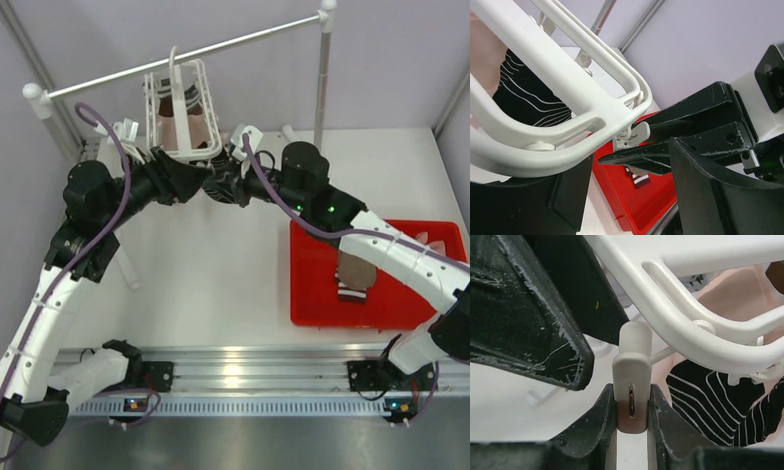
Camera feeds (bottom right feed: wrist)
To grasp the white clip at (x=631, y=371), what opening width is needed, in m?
Roughly 0.015 meters
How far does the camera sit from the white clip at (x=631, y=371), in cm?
Roughly 10.7 centimeters
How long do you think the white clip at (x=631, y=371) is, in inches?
Roughly 1.9 inches
